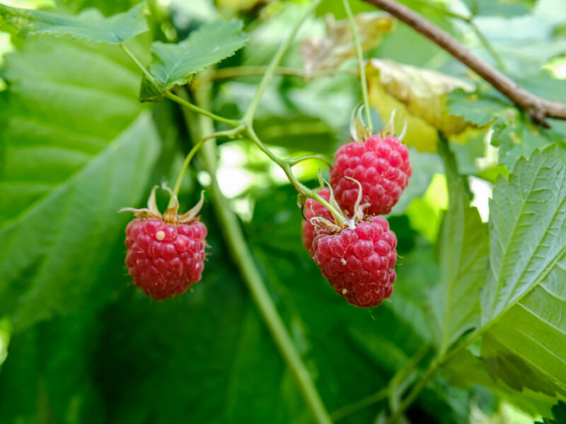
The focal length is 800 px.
- What's the 3D distance the background leaf @ (458, 266) to the yellowing leaf @ (414, 101)? No need to be exact.
- Roughly 2 inches in a straight line.
- Estimate the distance that separates the raspberry cluster @ (365, 230) and the ripe raspberry @ (165, 249). No need to be exact.
- About 2 inches apart.
- Where along the depth axis is the background leaf @ (458, 266), counting from the camera? No need to be exact.
- Roughly 8 inches from the viewpoint.
- Of the yellowing leaf @ (414, 101) and the ripe raspberry @ (165, 249), which sits deeper in the scene?
- Looks like the yellowing leaf.
- For the green stem @ (293, 177) and the surface at (252, 316), which is farther from the camera?
- The surface at (252, 316) is further away.
